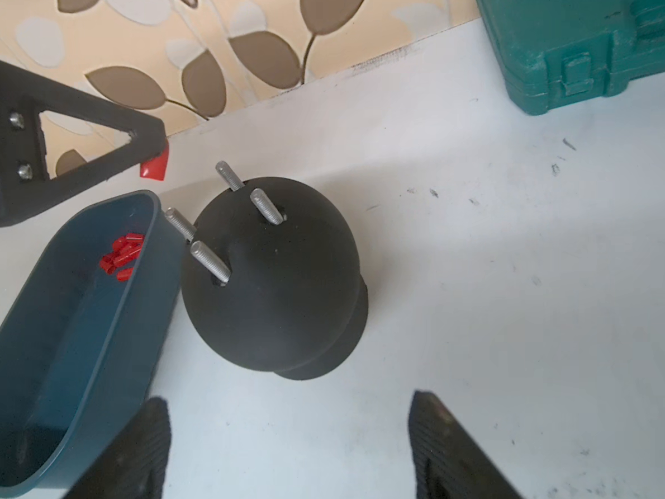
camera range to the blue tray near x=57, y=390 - 38.1 cm.
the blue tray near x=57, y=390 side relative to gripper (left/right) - Left.
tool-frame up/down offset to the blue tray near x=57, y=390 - Down by 23.9 cm.
